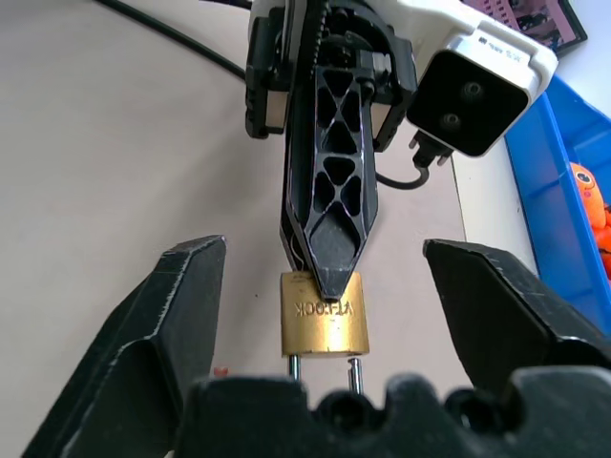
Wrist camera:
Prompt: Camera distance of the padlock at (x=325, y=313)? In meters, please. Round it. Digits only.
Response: 0.11

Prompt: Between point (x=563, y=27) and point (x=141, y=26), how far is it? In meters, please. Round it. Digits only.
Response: 0.76

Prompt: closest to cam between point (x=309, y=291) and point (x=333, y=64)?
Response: point (x=309, y=291)

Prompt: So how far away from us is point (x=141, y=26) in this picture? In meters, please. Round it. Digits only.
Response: 0.24

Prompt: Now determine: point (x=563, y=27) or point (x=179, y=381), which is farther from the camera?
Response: point (x=563, y=27)

